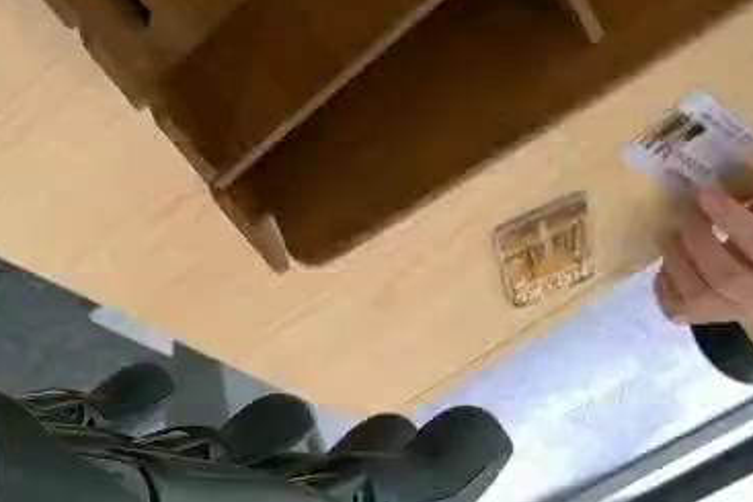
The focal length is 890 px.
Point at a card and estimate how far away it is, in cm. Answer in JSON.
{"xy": [700, 140], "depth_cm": 50.9}
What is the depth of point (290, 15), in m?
0.239
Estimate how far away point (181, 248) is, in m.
0.437
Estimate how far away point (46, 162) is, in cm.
37.1
